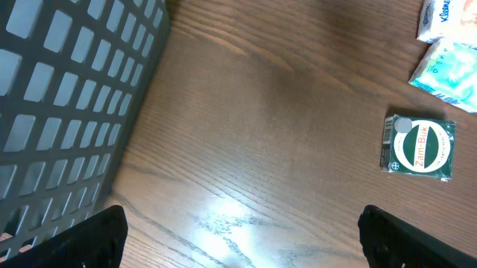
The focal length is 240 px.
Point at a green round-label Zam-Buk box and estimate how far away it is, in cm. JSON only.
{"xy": [418, 138], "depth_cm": 25.6}
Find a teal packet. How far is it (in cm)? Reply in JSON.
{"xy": [444, 75], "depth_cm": 25.3}
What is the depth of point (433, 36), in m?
0.265
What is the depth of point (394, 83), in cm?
28.5
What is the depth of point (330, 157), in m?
0.291
